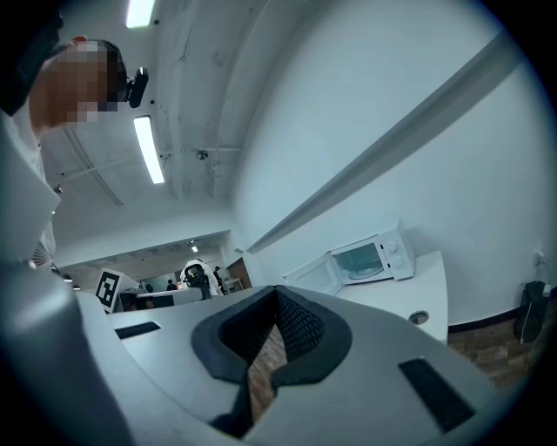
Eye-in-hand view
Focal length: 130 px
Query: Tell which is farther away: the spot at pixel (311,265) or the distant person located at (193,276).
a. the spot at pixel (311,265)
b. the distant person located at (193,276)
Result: b
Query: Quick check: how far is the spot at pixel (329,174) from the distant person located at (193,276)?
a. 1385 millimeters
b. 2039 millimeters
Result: b
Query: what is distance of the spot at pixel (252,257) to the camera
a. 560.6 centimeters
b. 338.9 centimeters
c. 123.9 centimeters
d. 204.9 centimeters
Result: b
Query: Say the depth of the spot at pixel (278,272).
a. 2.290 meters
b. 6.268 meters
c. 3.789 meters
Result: a
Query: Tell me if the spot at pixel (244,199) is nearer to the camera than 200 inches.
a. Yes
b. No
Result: a
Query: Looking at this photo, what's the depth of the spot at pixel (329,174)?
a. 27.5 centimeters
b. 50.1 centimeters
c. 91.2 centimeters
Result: c
